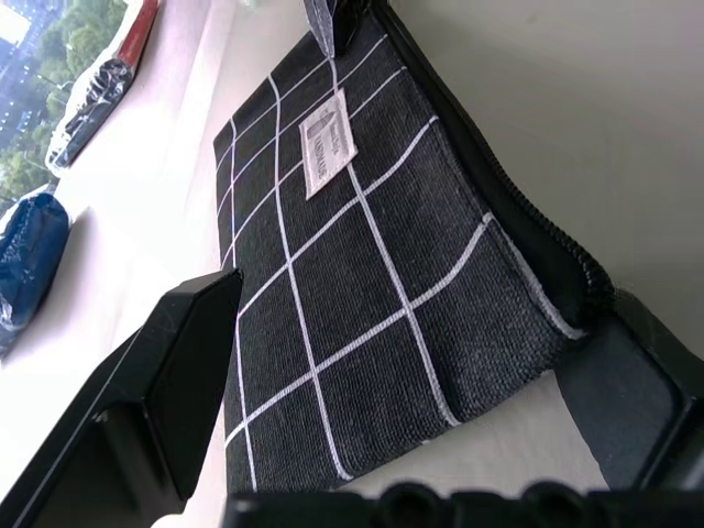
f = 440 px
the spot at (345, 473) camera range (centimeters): 10
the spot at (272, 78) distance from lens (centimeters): 21
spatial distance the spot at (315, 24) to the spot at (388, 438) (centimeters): 17
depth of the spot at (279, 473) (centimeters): 11
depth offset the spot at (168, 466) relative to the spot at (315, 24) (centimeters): -12
